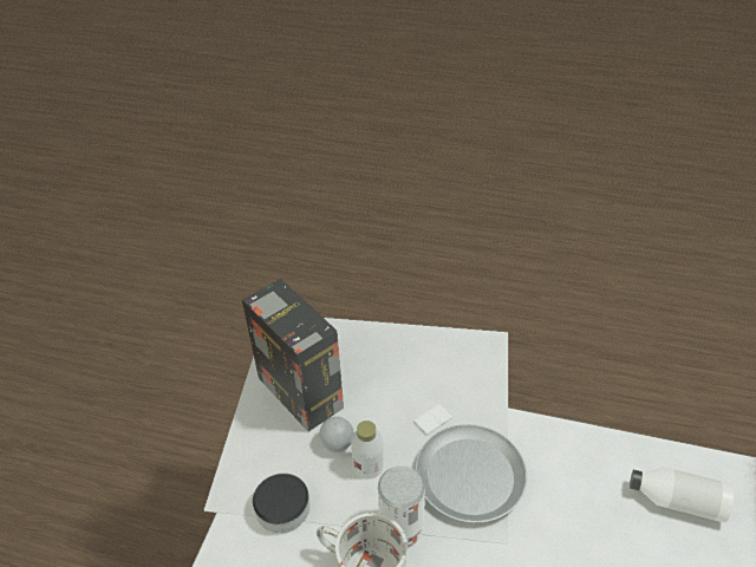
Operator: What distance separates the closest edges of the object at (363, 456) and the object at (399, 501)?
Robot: 60 millimetres
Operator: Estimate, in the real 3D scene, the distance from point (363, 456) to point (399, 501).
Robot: 134 millimetres
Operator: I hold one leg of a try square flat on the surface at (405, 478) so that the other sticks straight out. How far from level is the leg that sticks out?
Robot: 90°
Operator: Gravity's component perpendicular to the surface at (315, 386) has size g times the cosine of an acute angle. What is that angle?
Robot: 90°
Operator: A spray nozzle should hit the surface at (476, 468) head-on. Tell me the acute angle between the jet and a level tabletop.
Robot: 90°
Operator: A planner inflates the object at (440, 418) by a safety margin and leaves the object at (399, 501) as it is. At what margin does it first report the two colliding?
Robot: 135 millimetres
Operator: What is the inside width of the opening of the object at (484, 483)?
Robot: 169 millimetres
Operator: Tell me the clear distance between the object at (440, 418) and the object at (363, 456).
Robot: 86 millimetres
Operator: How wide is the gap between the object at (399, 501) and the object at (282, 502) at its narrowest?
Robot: 109 millimetres
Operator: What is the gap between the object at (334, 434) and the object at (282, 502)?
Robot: 68 millimetres
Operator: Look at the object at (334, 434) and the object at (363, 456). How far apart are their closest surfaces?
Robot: 13 millimetres
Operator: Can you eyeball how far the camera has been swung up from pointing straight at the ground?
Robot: 46°
